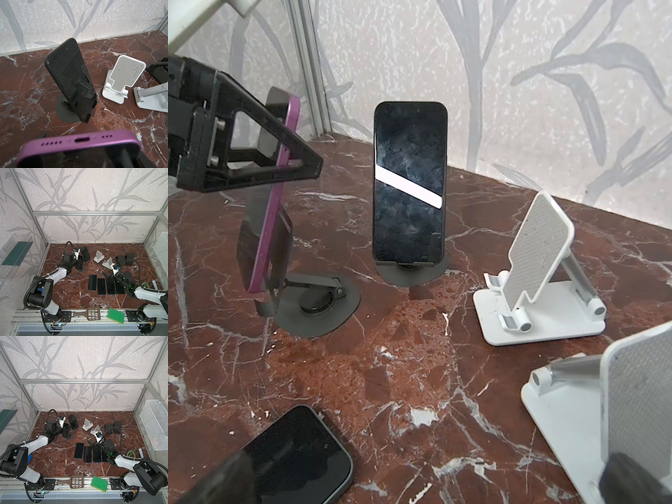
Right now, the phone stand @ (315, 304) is 28.3 cm from the gripper tips.
